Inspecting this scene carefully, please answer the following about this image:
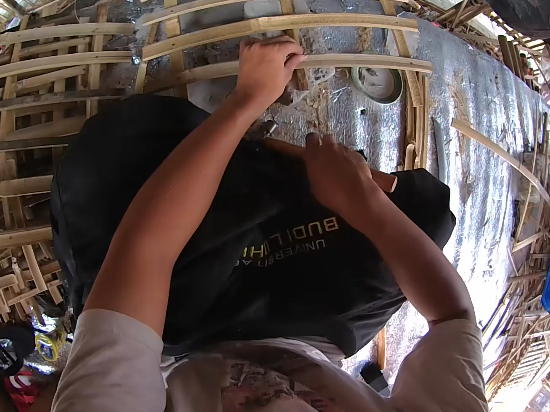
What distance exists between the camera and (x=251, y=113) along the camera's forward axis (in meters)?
0.33

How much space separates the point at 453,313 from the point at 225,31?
1.815 ft

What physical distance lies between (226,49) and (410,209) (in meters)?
0.46

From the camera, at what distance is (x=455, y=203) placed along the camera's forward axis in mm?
619

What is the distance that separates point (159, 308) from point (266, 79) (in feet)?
1.01

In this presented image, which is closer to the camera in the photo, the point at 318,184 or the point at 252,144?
the point at 318,184

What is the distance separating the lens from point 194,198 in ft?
0.92

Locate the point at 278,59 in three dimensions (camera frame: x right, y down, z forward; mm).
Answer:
(4, -199, 310)

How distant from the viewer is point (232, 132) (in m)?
0.32

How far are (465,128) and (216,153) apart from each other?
1.796 feet

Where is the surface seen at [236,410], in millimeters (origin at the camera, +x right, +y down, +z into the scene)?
(-36, 189, 182)

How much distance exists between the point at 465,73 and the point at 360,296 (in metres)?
0.75

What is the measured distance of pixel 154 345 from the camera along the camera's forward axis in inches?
7.48

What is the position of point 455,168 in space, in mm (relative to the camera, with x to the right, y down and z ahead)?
(513, -109, 600)

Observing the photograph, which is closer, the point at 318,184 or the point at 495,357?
the point at 318,184

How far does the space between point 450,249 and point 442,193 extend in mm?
356

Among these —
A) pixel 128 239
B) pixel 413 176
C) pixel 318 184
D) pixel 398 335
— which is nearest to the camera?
pixel 128 239

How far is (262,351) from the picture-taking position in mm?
311

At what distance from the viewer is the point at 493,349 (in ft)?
2.60

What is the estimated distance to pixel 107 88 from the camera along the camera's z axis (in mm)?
397

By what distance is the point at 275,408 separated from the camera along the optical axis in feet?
0.58

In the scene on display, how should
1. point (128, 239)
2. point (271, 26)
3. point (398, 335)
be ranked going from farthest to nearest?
point (398, 335), point (271, 26), point (128, 239)

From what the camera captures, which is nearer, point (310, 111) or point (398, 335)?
point (310, 111)
